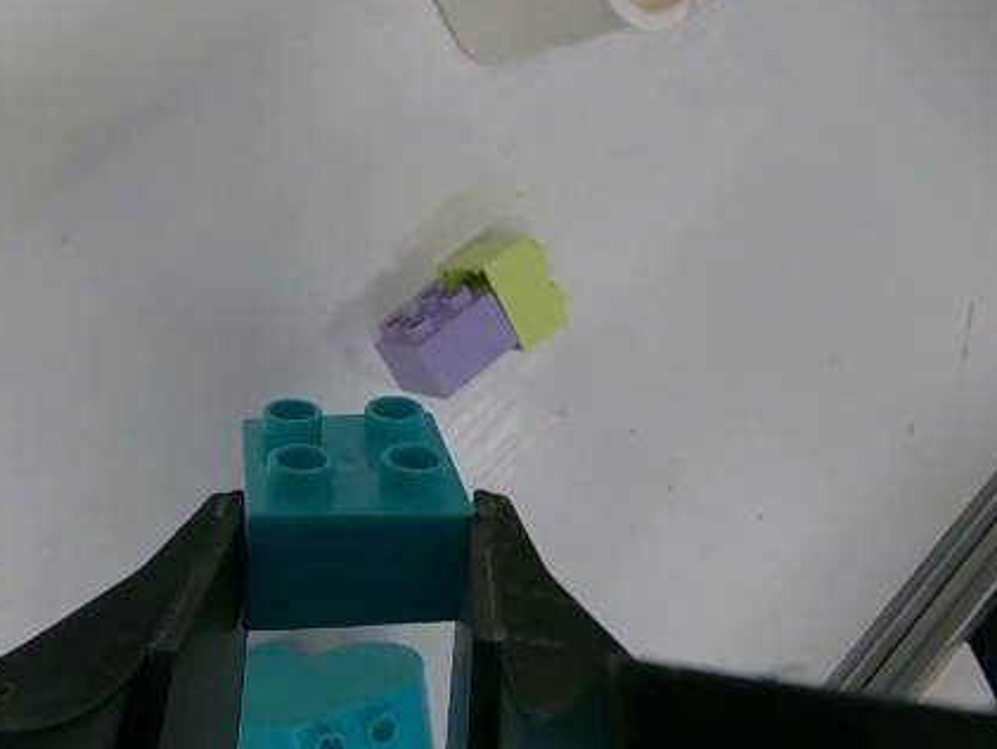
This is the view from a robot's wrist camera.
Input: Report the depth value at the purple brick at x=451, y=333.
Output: Approximately 28.5 centimetres.
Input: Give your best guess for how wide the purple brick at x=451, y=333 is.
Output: Approximately 4.0 centimetres.
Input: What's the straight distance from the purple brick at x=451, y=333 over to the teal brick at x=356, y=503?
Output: Approximately 16.0 centimetres.
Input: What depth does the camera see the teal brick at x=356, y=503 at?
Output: Approximately 13.3 centimetres.
